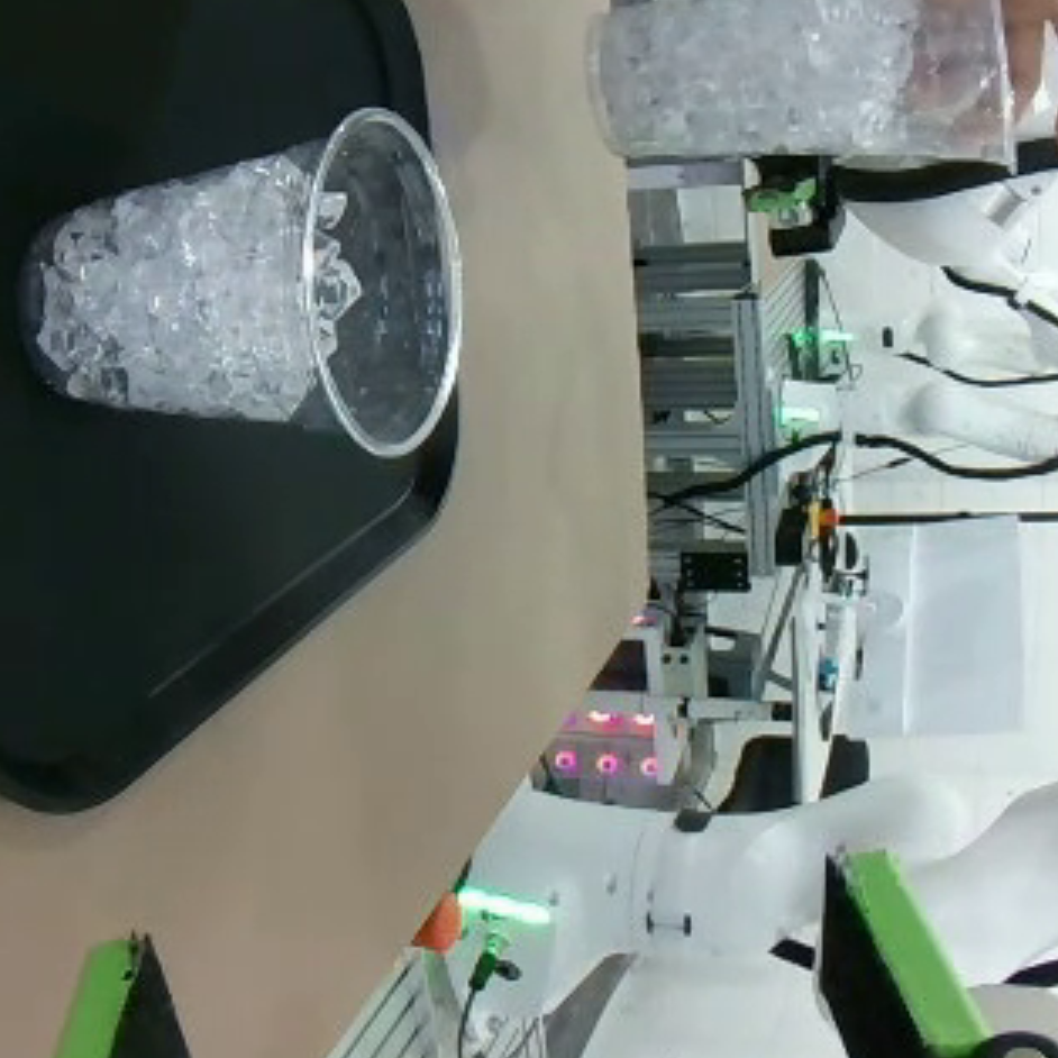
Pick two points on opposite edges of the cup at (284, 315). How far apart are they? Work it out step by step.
Real size ~ 12.3 cm
Edges: (61, 394), (455, 256)
Apparent size = sqrt((455 - 61)**2 + (394 - 256)**2) = 417 px
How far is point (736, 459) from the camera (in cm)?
240.6
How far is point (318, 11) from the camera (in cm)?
47.8
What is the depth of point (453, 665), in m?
0.64
